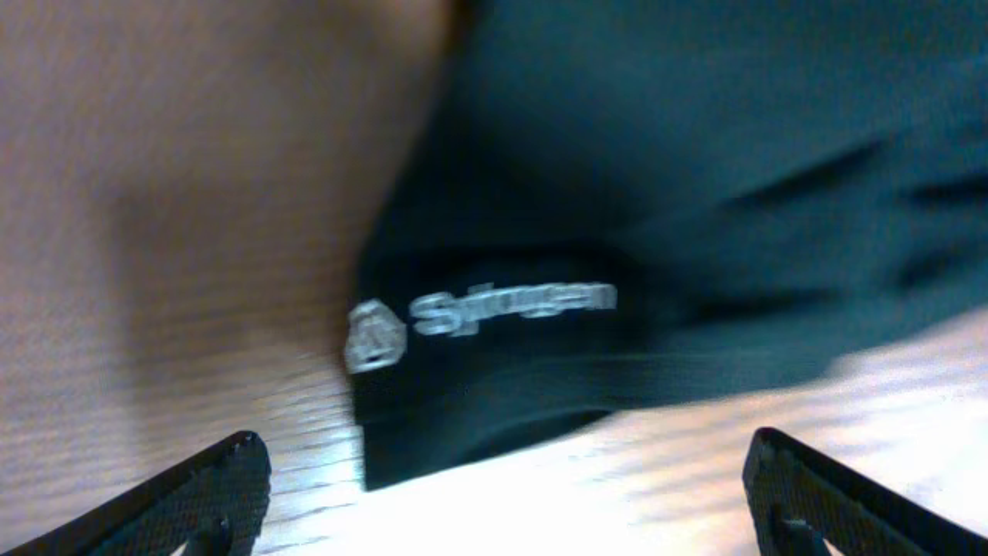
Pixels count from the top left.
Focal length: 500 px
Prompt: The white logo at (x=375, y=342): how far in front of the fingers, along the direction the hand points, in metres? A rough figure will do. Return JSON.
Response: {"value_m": 0.03}

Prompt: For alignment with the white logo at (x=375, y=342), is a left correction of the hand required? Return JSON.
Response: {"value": true}

